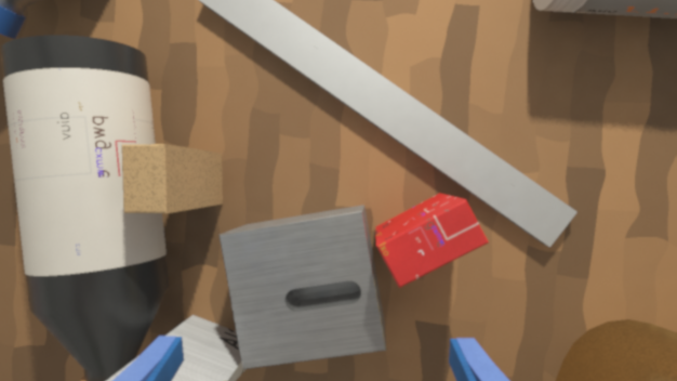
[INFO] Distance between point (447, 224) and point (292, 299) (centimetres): 9.3
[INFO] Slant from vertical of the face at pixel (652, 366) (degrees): 0
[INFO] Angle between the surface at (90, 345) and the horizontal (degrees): 31
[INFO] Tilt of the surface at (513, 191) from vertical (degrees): 90
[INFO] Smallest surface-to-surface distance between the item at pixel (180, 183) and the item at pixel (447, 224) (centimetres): 9.2
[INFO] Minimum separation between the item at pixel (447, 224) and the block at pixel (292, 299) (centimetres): 0.4
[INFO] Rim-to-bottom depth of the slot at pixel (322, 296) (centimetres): 2.0
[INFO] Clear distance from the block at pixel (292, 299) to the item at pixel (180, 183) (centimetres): 1.9
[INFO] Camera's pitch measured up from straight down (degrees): 5
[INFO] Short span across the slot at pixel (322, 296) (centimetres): 1.1
